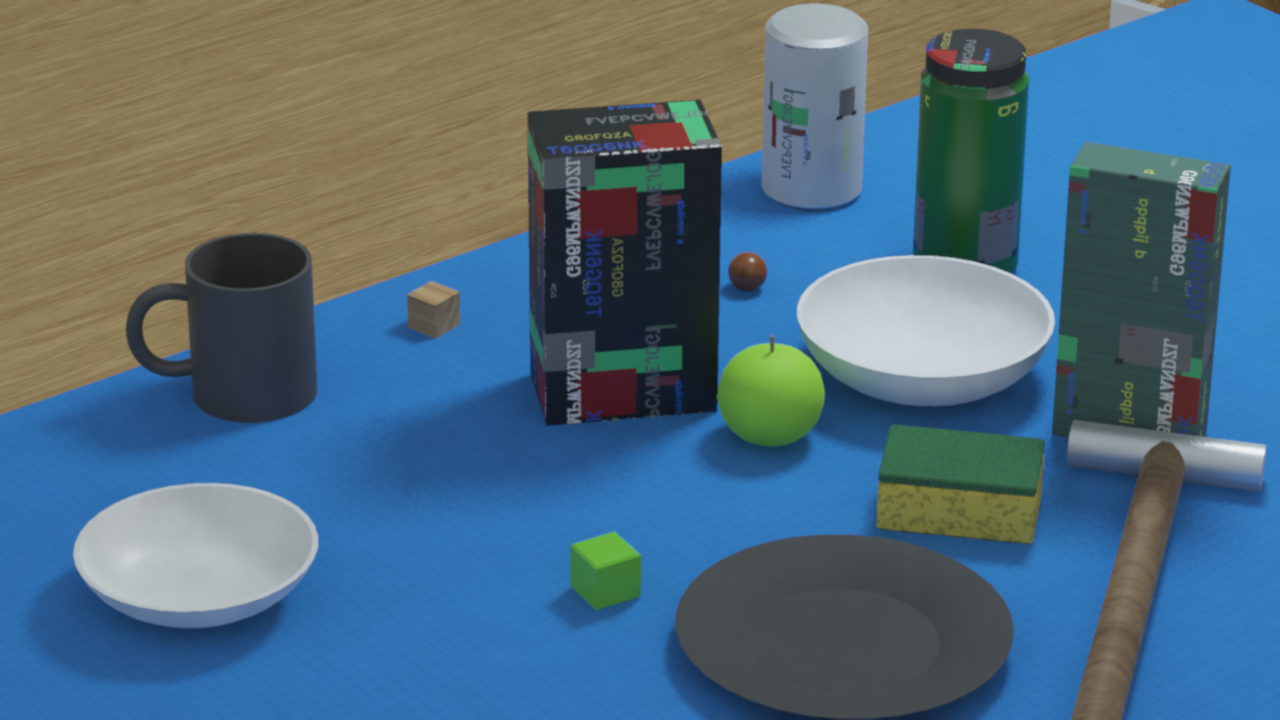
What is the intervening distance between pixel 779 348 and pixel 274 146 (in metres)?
1.873

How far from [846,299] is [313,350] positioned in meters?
0.329

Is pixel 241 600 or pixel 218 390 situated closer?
pixel 241 600

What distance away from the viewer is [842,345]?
223.6cm

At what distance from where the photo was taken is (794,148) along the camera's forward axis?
7.849 ft

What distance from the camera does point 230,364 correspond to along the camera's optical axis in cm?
215.2

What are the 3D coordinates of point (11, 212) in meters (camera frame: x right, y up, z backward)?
(-0.644, 0.151, -3.795)

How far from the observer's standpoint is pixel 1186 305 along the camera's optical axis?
6.863ft

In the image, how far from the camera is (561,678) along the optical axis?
193.7cm

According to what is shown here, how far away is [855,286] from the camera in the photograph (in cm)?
226.1

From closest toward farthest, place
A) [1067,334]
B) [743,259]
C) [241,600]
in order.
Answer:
[241,600]
[1067,334]
[743,259]

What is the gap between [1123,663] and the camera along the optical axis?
1.910m

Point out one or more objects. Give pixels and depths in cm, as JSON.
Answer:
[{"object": "bowl", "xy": [925, 328], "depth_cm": 226.1}, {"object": "mug", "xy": [241, 327], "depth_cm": 213.9}]

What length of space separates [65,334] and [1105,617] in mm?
1812

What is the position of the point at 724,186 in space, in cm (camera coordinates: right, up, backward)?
(5.6, 11.5, -244.7)

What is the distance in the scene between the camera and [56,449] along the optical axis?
2.142 m

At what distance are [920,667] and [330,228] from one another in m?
1.907

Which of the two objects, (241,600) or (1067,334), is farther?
(1067,334)
